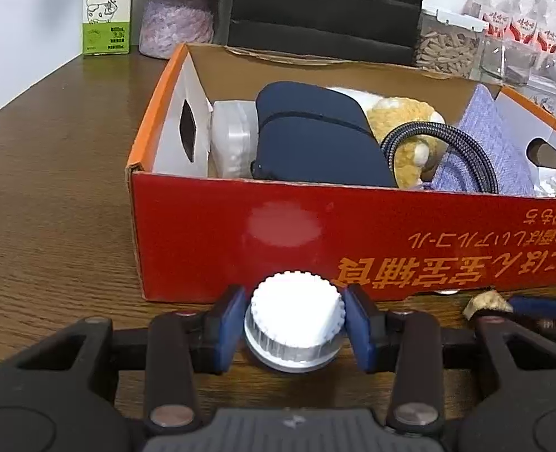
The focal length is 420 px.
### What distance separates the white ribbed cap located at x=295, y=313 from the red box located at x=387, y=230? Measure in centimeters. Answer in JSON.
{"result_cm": 5.5}

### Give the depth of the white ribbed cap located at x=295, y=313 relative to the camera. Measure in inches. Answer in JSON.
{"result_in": 6.0}

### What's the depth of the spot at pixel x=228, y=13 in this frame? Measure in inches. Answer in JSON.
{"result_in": 22.2}

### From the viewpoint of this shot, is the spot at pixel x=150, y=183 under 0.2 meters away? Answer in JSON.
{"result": true}

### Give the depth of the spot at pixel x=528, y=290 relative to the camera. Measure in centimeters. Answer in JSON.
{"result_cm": 22.6}

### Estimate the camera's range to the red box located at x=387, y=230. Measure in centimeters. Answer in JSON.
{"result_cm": 17.5}

